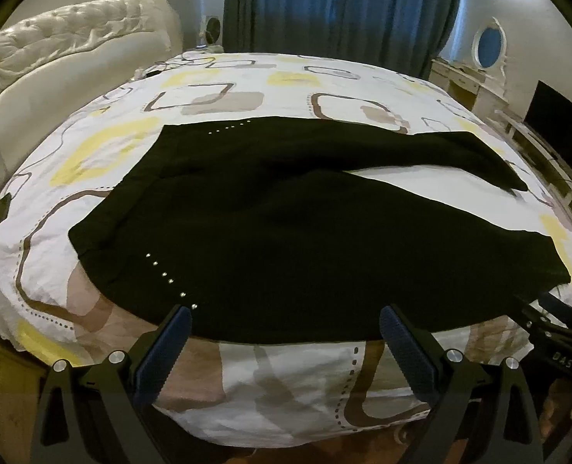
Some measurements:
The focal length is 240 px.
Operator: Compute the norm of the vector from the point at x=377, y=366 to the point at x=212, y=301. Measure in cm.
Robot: Close to 16.2cm.
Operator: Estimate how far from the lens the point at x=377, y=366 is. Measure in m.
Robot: 0.185m or so.
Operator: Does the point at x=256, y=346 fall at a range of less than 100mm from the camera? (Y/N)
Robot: N.
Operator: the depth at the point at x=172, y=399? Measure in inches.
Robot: Around 6.9in.
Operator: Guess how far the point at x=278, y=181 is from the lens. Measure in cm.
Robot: Around 29.0cm.
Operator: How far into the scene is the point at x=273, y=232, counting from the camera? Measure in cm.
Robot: It's about 23.8cm away.
